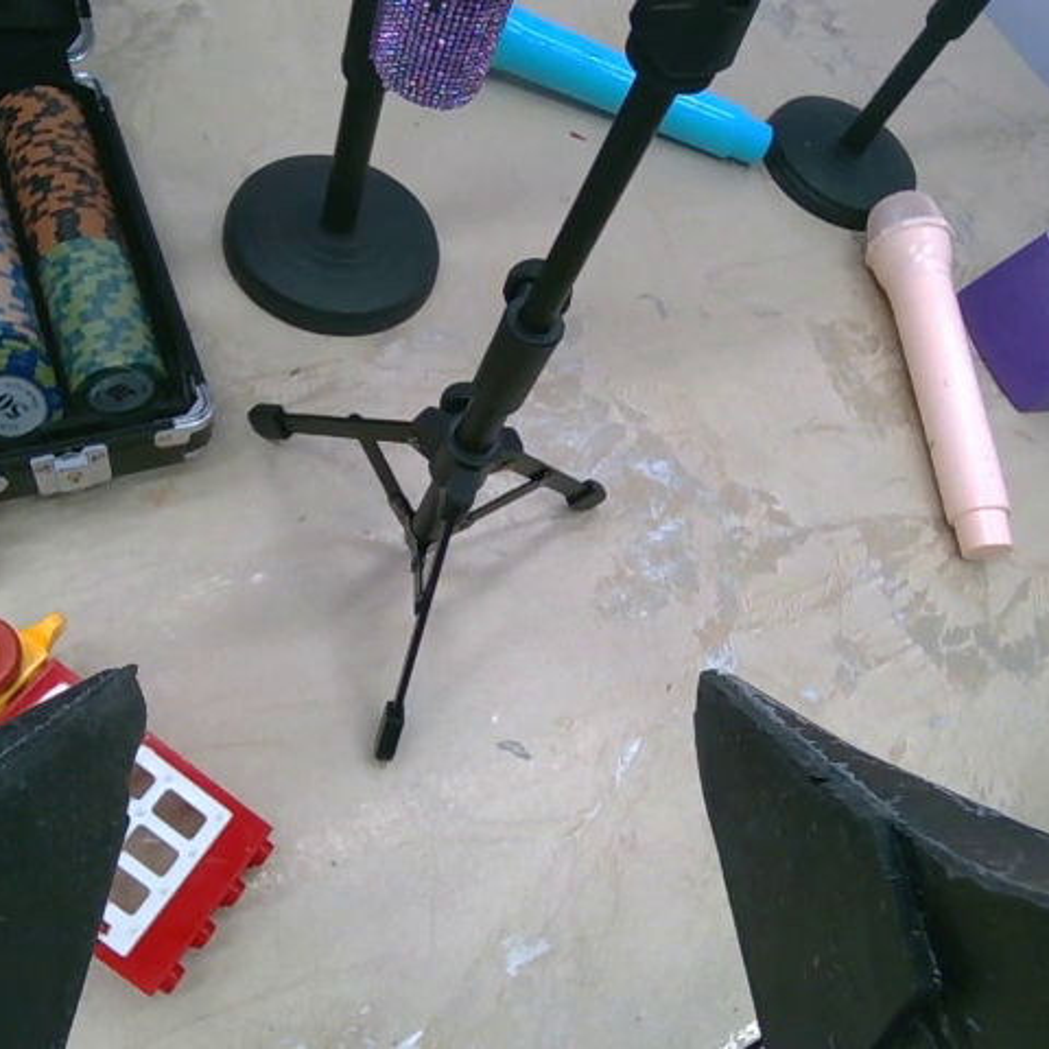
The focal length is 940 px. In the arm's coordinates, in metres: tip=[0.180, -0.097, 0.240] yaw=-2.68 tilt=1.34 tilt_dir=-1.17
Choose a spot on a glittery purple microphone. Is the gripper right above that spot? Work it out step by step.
Glittery purple microphone: pixel (425, 60)
Going straight down, the gripper lands at: (288, 886)
Offset right in the picture ≈ 0.005 m
Offset up in the picture ≈ 0.212 m
Picture right, in the arm's axes = (cos(yaw), sin(yaw)) = (cos(-2.68), sin(-2.68)) = (-0.895, -0.445)
Picture up, in the arm's axes = (-sin(yaw), cos(yaw)) = (0.445, -0.895)
Move = offset right * picture right + offset up * picture up = 0.005 * (-0.895, -0.445) + 0.212 * (0.445, -0.895) = (0.090, -0.192) m
Goal = tip + move = (0.180, -0.097) + (0.090, -0.192) = (0.270, -0.289) m
Length of the move = sqrt(0.090^2 + (-0.192)^2) = 0.212 m
Lined up (within 0.02 m)? 0.212 >= 0.02, so no
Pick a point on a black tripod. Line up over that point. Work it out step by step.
Black tripod: pixel (470, 431)
Going straight down, the gripper lands at: (288, 886)
Offset right in the picture ≈ 0.041 m
Offset up in the picture ≈ 0.136 m
Picture right, in the arm's axes = (cos(yaw), sin(yaw)) = (cos(-2.68), sin(-2.68)) = (-0.895, -0.445)
Picture up, in the arm's axes = (-sin(yaw), cos(yaw)) = (0.445, -0.895)
Move = offset right * picture right + offset up * picture up = 0.041 * (-0.895, -0.445) + 0.136 * (0.445, -0.895) = (0.024, -0.140) m
Goal = tip + move = (0.180, -0.097) + (0.024, -0.140) = (0.204, -0.237) m
Length of the move = sqrt(0.024^2 + (-0.140)^2) = 0.142 m
Lined up already (within 0.02 m)? 0.142 >= 0.02, so no
